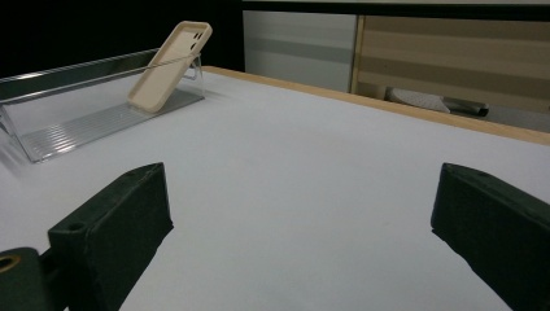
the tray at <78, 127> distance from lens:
14.9in
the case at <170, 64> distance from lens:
16.2in
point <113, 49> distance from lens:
44.0in
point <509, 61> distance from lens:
42.9in
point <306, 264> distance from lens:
7.6in
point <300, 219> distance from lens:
9.0in
